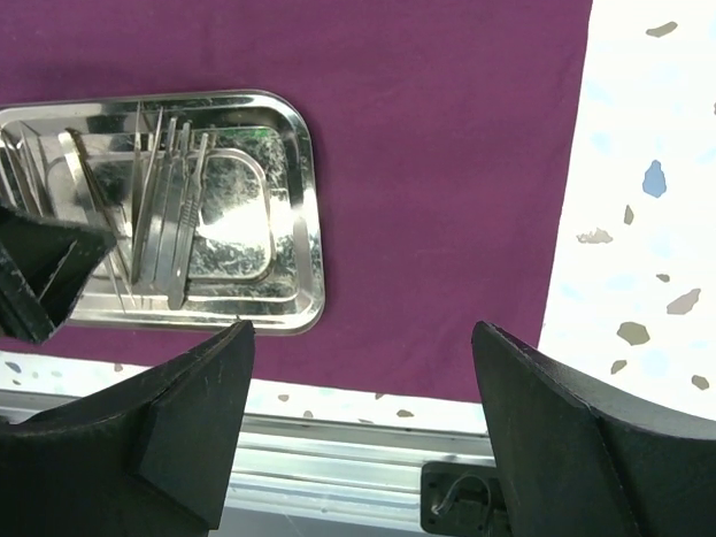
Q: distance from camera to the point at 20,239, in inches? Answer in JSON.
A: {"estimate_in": 8.8}
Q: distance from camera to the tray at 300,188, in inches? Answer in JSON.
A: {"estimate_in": 11.3}
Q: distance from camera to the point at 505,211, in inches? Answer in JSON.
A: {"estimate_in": 10.6}
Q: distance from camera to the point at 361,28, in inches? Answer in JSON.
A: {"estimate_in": 9.8}
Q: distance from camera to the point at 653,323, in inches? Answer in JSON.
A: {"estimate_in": 10.8}
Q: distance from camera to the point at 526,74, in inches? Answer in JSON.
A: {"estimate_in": 9.5}
